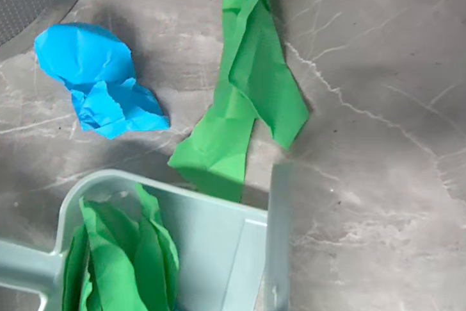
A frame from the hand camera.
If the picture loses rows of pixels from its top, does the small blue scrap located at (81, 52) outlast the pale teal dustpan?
No.
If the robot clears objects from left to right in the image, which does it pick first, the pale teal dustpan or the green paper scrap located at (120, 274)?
The green paper scrap.
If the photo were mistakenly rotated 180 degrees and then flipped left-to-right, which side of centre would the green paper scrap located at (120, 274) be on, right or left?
Left.
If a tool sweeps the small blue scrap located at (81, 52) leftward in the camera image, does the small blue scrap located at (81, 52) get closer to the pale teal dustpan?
No.
